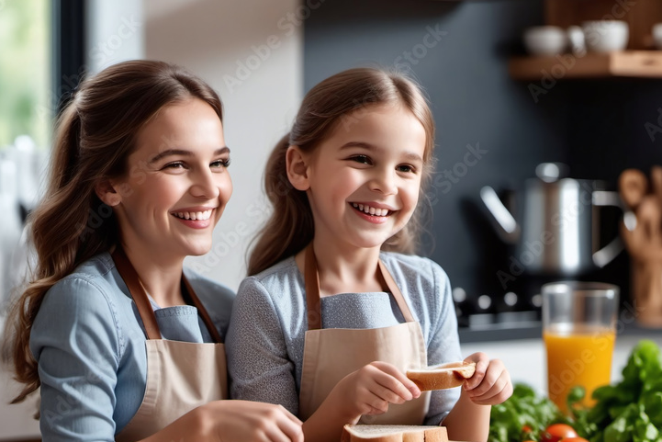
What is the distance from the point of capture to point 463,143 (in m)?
3.01

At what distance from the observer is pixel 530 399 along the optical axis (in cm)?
164

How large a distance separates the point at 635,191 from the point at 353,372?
1929 mm

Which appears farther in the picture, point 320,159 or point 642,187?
point 642,187

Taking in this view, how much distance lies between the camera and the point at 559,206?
2952mm

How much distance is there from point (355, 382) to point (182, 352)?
224mm

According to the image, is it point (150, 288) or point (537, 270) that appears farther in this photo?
point (537, 270)

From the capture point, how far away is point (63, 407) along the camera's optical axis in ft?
4.19

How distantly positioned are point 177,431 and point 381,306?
1.14 feet

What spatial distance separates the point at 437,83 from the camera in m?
2.95

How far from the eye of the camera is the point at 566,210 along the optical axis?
2.96 m

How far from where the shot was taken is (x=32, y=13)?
9.56ft

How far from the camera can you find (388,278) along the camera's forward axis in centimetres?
153

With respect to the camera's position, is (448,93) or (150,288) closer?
(150,288)

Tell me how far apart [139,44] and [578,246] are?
1.30 meters

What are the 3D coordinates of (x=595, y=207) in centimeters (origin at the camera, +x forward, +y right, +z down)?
(307, 72, -4)

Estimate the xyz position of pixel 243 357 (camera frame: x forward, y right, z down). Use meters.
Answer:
(1.42, -0.11, 0.17)

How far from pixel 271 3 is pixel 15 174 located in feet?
2.59

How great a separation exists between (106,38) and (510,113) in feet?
3.85

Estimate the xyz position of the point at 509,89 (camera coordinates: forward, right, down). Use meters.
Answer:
(3.11, 0.49, -0.36)

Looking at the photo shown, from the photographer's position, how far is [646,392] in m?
1.58
